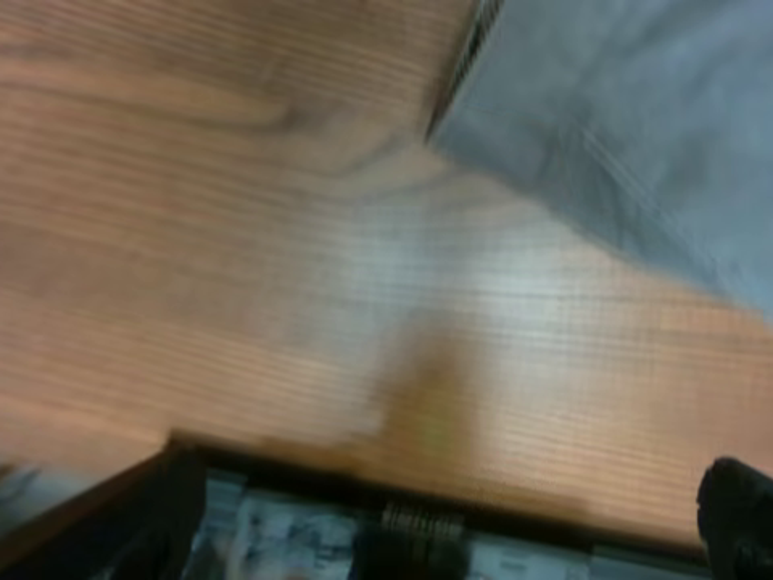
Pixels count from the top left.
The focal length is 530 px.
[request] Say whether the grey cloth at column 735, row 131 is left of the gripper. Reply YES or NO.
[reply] NO
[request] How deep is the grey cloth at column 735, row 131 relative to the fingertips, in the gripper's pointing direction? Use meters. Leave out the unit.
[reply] 0.119
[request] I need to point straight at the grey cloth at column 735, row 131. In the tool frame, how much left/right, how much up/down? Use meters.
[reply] right 0.099, up 0.042
